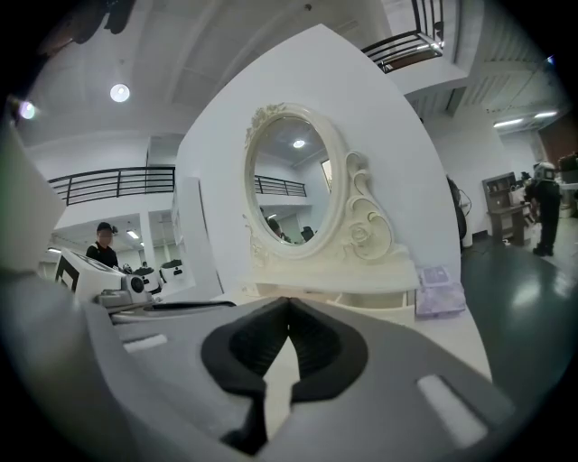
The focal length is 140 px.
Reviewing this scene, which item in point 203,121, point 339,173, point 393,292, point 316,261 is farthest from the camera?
point 203,121

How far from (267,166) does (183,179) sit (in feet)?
3.897

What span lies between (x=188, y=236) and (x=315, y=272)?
1.294 m

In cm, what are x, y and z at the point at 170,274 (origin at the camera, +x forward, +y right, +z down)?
(190.6, -215.5, 78.5)

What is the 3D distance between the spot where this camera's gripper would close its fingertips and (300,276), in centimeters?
36.8

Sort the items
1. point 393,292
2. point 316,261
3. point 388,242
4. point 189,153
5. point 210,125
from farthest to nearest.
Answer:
point 189,153
point 210,125
point 316,261
point 388,242
point 393,292

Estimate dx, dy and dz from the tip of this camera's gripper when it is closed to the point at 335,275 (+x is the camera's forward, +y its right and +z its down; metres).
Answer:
(0.275, 0.140, 0.079)

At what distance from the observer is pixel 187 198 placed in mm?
1190

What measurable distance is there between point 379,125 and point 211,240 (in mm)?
1462

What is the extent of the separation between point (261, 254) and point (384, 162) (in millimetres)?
631

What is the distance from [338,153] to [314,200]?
0.595 ft

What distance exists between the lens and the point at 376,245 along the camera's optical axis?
34.0cm

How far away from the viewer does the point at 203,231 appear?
1275 millimetres

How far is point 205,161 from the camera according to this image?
1.138 metres

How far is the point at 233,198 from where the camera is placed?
0.833 metres

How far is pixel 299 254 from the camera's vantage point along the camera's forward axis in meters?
0.509

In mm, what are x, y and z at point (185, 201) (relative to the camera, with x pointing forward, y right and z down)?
(1175, -1074, -301)

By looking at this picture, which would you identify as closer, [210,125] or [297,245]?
[297,245]

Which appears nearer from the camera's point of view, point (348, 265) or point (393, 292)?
point (393, 292)

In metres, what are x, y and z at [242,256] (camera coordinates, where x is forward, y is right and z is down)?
(0.860, -0.317, 0.170)

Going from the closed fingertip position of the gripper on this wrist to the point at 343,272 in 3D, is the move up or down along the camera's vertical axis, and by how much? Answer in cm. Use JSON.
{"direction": "down", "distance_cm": 7.4}

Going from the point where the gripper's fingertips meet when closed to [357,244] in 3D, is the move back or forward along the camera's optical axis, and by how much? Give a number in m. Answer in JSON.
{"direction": "forward", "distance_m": 0.252}

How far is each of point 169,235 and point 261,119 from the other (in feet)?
13.713

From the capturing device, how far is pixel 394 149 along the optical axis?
0.290m

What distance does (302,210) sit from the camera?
529mm

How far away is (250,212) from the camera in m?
0.669
